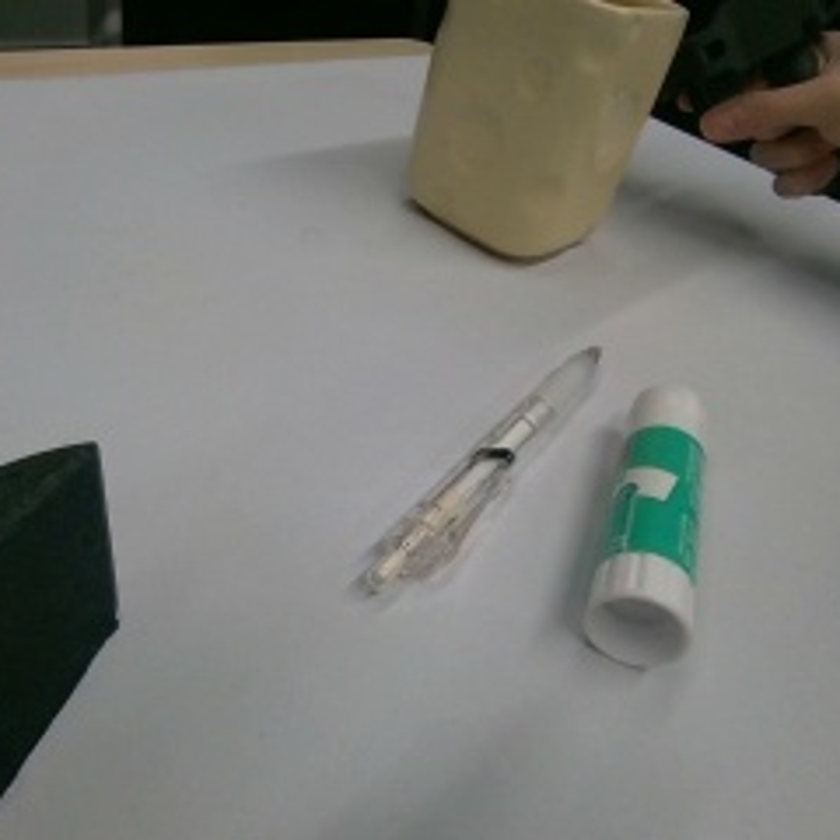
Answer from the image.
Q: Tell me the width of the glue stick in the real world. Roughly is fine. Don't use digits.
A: two centimetres
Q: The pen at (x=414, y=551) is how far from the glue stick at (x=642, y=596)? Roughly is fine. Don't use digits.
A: six centimetres
